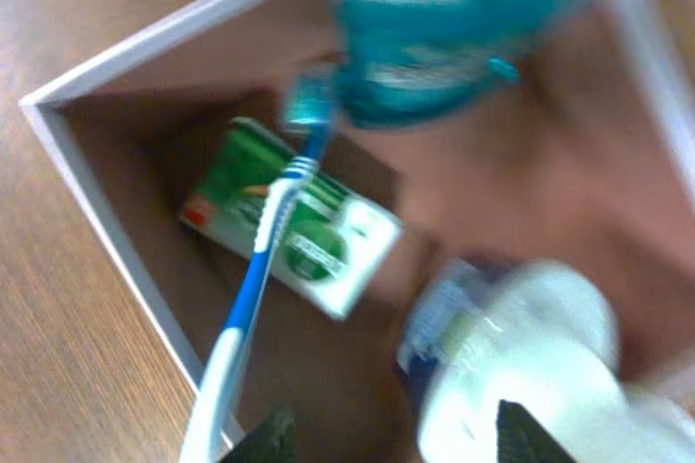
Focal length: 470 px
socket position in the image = Socket not found
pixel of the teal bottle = column 424, row 58
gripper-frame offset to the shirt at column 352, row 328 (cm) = Shirt not visible
